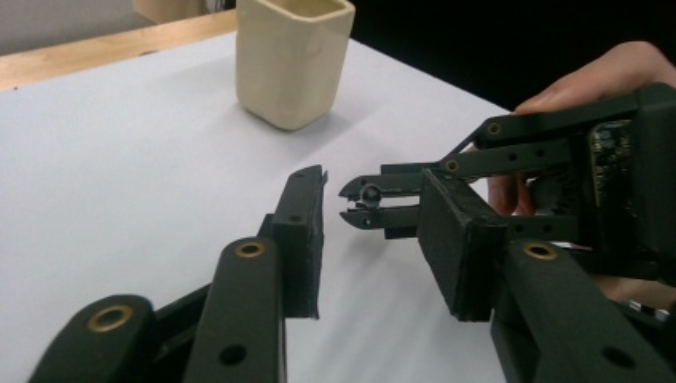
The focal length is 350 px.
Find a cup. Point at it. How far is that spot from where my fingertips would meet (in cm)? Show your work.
Where the fingertips would meet: at (367, 214), depth ≈ 11.4 cm
Cup: at (292, 31), depth ≈ 26.5 cm
Ahead = object depth - fingertip depth = 26.5 - 11.4 = 15.1 cm
Right of the fingertips ≈ -4.5 cm
Down from the fingertips ≈ -13.1 cm
Total distance = sqrt(ahead^2 + right^2 + down^2) = sqrt(15.1^2 + (-4.5)^2 + (-13.1)^2) = 20.5 cm
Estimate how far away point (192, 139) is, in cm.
30.1
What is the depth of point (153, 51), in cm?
42.5
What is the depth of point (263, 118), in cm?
33.4
